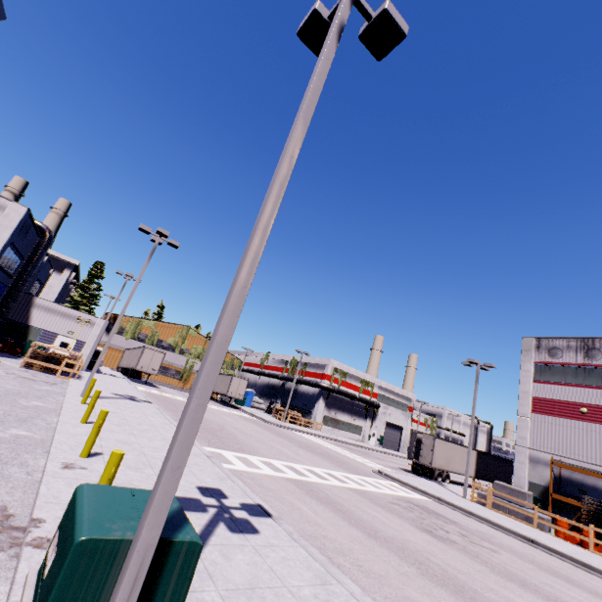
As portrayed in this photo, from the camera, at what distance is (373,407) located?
53899 millimetres

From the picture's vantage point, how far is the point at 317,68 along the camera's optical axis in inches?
190

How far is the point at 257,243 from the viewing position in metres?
3.88

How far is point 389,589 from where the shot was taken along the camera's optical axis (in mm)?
6767

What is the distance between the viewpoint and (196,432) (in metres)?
3.25

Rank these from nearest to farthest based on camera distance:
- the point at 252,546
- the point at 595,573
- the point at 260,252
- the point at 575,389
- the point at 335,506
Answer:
the point at 260,252, the point at 252,546, the point at 335,506, the point at 595,573, the point at 575,389

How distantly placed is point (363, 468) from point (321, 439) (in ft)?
44.6

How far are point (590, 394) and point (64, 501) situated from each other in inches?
1354

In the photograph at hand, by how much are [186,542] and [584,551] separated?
76.0 feet

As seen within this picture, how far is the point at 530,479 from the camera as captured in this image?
26470mm

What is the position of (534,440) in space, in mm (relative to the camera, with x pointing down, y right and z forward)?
(12056, 20065, 27229)

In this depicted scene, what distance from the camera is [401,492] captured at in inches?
738

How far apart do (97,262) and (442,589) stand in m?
53.5

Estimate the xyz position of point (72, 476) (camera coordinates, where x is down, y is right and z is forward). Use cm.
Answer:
(382, -497, 679)

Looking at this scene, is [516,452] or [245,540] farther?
[516,452]

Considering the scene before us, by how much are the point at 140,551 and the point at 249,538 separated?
14.6 ft

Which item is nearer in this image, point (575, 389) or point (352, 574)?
point (352, 574)

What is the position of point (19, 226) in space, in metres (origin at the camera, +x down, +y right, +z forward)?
(-5.16, -19.67, 21.56)

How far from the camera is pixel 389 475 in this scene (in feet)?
74.7

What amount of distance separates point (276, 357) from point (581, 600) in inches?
2196

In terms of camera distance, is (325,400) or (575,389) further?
(325,400)

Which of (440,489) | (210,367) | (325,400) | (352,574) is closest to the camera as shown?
(210,367)

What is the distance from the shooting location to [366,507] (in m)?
12.9
